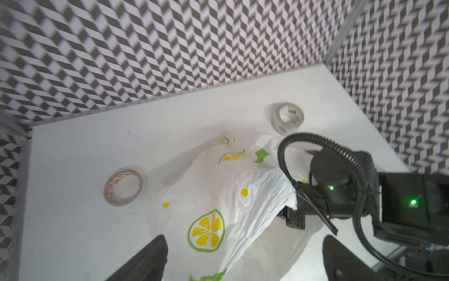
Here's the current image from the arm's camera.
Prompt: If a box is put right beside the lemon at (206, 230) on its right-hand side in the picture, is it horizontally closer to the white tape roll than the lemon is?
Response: yes

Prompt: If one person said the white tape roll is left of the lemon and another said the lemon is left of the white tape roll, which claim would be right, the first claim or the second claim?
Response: the second claim

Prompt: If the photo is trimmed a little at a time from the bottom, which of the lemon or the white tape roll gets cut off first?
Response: the lemon

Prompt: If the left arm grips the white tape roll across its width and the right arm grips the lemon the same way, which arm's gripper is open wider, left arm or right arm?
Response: left arm

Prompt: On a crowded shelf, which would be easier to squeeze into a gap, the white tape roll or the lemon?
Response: the lemon

